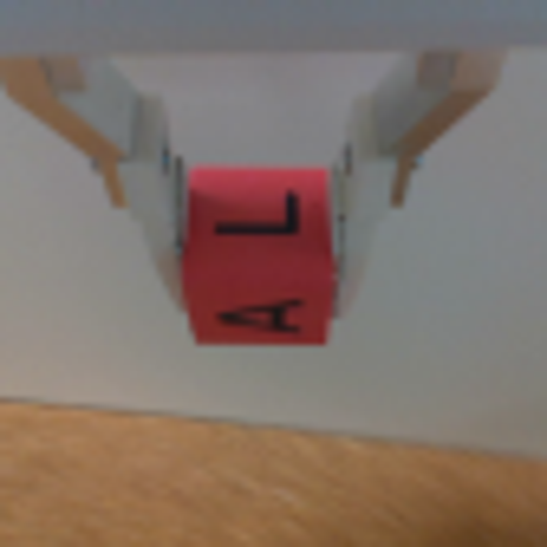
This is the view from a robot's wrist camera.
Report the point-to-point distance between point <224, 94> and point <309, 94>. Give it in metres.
0.028 m
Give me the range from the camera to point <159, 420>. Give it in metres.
0.347 m
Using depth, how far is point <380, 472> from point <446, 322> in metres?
0.093 m
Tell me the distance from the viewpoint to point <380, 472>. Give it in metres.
0.336 m
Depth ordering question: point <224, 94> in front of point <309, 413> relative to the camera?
yes
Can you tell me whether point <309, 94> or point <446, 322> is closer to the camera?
point <309, 94>
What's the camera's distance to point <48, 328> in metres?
0.310 m
